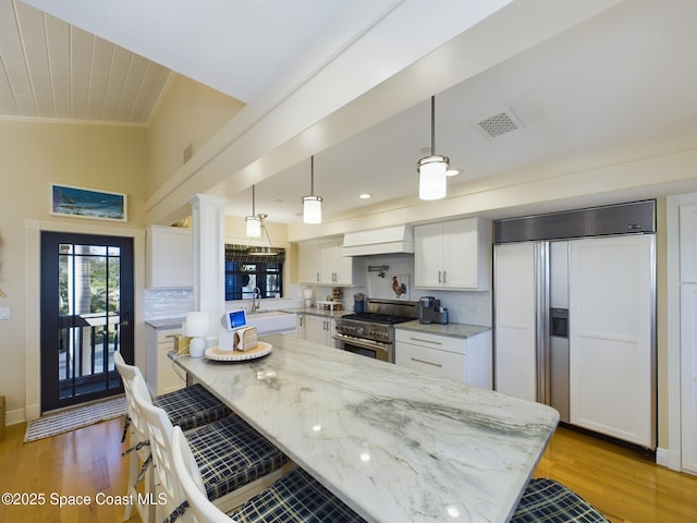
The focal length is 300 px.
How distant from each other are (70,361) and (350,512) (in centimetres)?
397

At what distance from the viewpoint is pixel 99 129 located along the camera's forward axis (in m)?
3.65

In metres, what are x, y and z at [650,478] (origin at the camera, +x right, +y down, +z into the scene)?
(2.21, 1.59, 2.23)

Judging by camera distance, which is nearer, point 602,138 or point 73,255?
point 602,138

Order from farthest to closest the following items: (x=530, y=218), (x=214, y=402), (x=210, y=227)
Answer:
(x=530, y=218) > (x=210, y=227) > (x=214, y=402)

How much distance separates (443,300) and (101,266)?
13.7 ft

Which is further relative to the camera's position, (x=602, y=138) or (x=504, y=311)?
(x=504, y=311)

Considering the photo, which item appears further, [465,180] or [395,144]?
[465,180]

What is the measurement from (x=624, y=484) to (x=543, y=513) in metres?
1.88

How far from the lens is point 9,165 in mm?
3115

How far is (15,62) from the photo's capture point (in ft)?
7.77

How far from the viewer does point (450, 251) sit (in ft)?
11.3

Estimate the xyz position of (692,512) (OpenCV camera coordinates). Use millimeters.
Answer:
(2156, 1575, 1912)

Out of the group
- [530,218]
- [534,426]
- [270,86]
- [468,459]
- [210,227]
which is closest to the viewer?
[468,459]

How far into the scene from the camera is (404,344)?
3525mm

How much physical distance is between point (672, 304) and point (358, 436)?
9.13 ft

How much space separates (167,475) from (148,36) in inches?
70.6

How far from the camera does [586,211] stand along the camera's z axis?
2742mm

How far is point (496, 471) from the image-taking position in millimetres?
919

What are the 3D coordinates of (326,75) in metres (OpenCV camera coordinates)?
(-0.09, -0.75, 1.23)

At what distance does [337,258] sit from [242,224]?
1.55 metres

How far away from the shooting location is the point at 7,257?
10.0ft

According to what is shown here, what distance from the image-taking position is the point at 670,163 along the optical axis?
1983 mm
